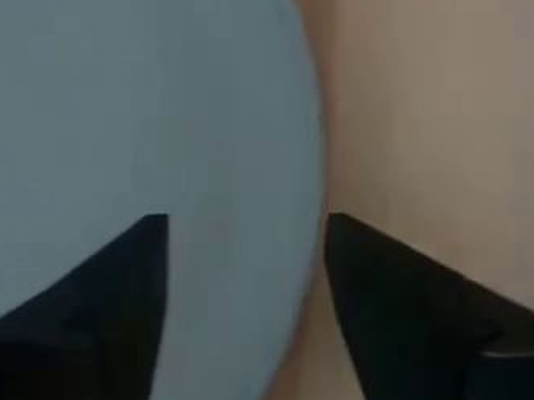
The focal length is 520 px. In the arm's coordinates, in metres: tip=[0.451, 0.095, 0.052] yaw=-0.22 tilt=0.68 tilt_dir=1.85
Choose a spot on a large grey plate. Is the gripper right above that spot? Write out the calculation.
Large grey plate: pixel (35, 82)
Going straight down, the gripper lands at: (299, 250)
Error right in the picture ≈ -0.096 m
Error up in the picture ≈ 0.064 m
Picture right, in the arm's axes = (cos(yaw), sin(yaw)) = (cos(-0.22), sin(-0.22)) = (0.976, -0.218)
Picture up, in the arm's axes = (-sin(yaw), cos(yaw)) = (0.218, 0.976)
Move = error right × picture right + error up × picture up = -0.096 × (0.976, -0.218) + 0.064 × (0.218, 0.976) = (-0.080, 0.083) m
New position = tip + move = (0.451, 0.095) + (-0.080, 0.083) = (0.371, 0.178) m
Length of the move = √((-0.080)² + 0.083²) = 0.115 m
Lined up (within 0.02 m)? 0.115 ≥ 0.02, so no
